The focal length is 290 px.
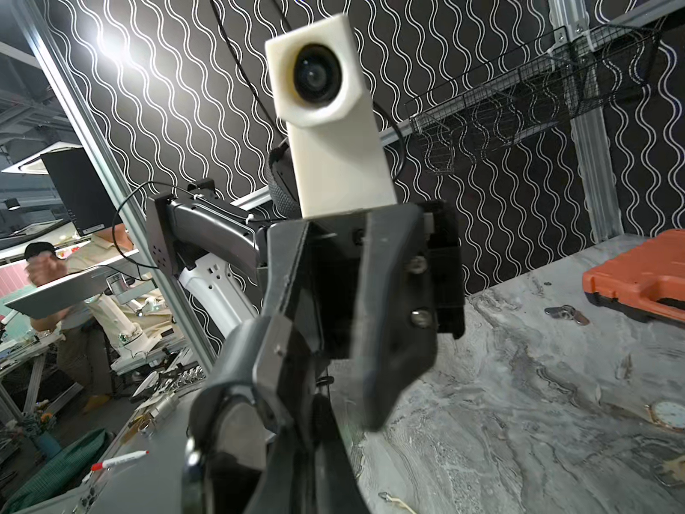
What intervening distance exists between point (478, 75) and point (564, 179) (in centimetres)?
31.9

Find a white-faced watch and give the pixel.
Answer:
(673, 416)

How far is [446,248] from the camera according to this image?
0.443ft

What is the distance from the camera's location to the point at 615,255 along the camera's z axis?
0.656m

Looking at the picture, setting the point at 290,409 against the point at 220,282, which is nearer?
the point at 290,409

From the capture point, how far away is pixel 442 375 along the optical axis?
527 millimetres

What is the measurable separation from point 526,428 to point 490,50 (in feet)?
2.196

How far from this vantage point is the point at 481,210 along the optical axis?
2.457ft

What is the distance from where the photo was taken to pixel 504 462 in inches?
14.75

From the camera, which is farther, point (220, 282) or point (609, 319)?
point (609, 319)

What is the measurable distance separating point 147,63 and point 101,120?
15.9 centimetres

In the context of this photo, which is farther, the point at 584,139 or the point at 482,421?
the point at 584,139

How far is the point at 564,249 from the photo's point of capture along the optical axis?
79.9cm

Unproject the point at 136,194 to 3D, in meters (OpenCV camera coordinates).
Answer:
(-0.485, -0.137, 0.620)

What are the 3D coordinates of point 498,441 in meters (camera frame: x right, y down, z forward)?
(0.195, 0.219, 0.398)

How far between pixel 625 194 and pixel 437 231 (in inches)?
33.04

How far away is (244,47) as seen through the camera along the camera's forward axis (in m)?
0.580

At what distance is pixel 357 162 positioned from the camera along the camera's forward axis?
135 millimetres
